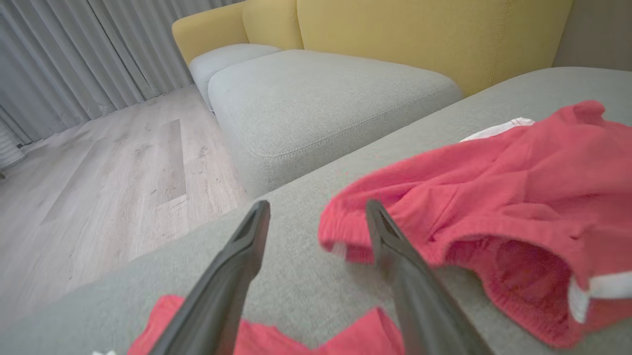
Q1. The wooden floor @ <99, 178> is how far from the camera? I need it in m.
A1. The depth is 1.361 m.

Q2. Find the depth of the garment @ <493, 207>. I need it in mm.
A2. The camera is 152 mm from the garment @ <493, 207>.

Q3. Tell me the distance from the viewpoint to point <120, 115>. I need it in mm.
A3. I'd say 2491 mm.

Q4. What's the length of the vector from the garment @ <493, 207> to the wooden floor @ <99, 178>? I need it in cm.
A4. approx 183.3 cm

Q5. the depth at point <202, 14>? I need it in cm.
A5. Its depth is about 212.6 cm.

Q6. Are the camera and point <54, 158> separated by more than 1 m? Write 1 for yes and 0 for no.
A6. 1

